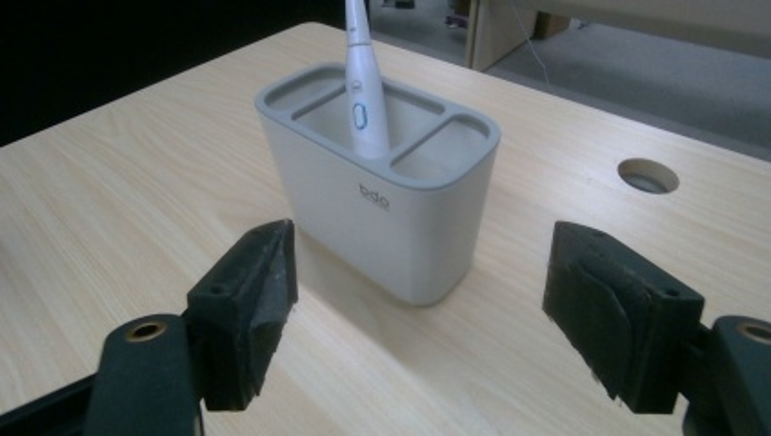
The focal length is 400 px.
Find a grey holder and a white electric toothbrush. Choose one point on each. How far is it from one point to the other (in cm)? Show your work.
Grey holder: at (382, 195), depth: about 20.1 cm
White electric toothbrush: at (362, 82), depth: about 24.3 cm
Difference across the image: about 7.3 cm
Depth difference = 24.3 - 20.1 = 4.2 cm
Straight-line distance = sqrt(difference across the image^2 + depth difference^2) = sqrt(7.3^2 + 4.2^2) = 8.4 cm
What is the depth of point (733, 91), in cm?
169.7
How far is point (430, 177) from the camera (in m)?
0.242
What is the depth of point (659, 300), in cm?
6.4
